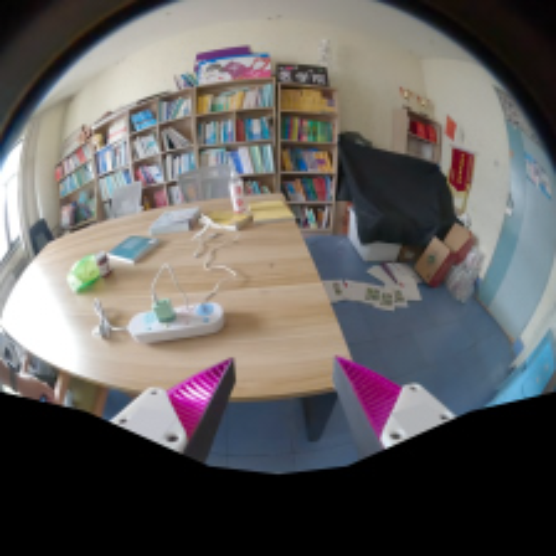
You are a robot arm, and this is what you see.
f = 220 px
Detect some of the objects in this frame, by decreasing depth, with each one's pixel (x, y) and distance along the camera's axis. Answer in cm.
cardboard box: [410, 254], 193.2 cm
cardboard box: [378, 251], 192.3 cm
wooden bookshelf: [403, 140], 187.1 cm
wooden bookshelf: [331, 115], 178.8 cm
black cloth: [400, 199], 177.2 cm
cardboard box: [435, 261], 156.4 cm
white bottle: [234, 184], 91.4 cm
teal book: [132, 249], 75.9 cm
white power strip: [207, 318], 44.5 cm
green charger: [162, 309], 41.5 cm
white cable: [103, 331], 41.1 cm
white power strip: [152, 415], 6.7 cm

